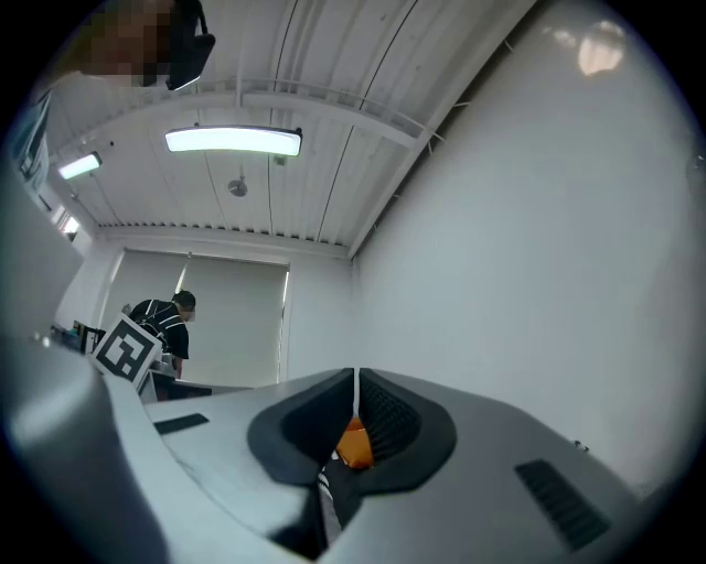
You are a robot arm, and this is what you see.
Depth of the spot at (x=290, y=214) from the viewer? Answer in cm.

214.8 cm

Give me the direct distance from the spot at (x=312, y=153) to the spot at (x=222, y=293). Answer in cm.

226.2 cm

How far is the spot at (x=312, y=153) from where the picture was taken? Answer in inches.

56.0 in

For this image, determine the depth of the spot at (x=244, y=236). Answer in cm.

231.4 cm

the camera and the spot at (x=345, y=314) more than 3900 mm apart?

No

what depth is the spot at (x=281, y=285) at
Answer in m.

2.474 m

